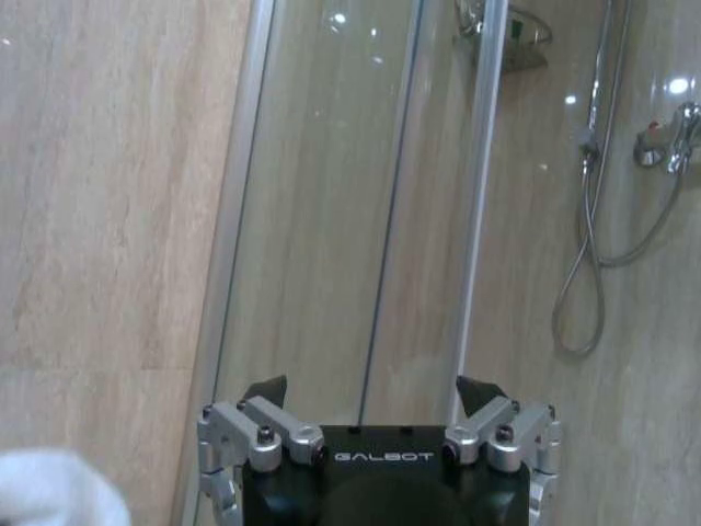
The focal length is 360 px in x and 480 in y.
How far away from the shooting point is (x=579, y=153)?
3.318 ft

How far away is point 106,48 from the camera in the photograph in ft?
1.750

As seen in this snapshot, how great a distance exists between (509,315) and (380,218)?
2.679ft

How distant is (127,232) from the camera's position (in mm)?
576

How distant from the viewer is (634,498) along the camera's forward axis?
85.2 centimetres

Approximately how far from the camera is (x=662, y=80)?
0.932m

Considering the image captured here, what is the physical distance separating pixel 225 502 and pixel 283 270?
0.430m

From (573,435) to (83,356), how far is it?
1109mm

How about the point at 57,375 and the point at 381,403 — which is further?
the point at 57,375

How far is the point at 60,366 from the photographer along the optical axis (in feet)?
1.757

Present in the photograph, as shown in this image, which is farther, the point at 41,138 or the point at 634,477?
the point at 634,477

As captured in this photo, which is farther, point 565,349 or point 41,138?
point 565,349

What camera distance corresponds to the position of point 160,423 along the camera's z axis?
2.096 ft

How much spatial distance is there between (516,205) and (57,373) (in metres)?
1.173

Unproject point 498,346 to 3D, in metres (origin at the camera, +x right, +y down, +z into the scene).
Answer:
(0.446, 0.180, 1.108)

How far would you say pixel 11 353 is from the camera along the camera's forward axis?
497 mm

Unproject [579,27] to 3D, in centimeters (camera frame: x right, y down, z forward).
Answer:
(68.0, -54.9, 107.5)

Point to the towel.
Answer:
(55, 488)
